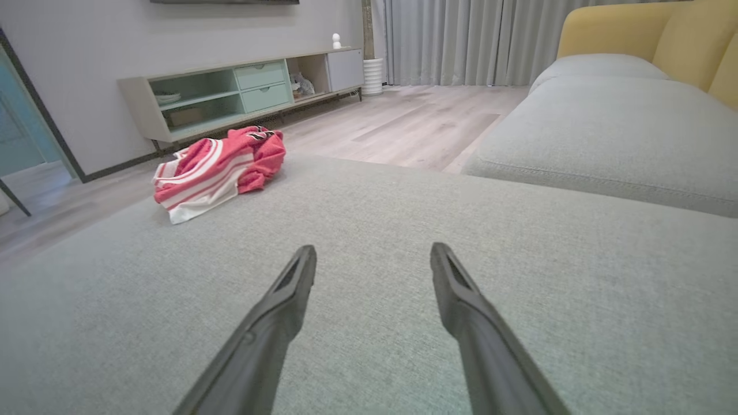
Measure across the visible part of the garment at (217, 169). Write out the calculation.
Actual size ≈ 18.0 cm
Edges: (154, 197), (282, 142)
Apparent size = √((282 - 154)² + (197 - 142)²) = 139 px
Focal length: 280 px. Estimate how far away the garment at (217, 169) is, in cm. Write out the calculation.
Distance = focal length × actual size / apparent size = 280 × 18.0 / 139 = 36.3 cm
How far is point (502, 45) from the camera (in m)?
2.93
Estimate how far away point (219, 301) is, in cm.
22.3
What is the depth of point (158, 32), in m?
1.73
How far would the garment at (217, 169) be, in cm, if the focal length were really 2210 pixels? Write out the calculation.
Distance = focal length × actual size / apparent size = 2210 × 18.0 / 139 = 286.2 cm
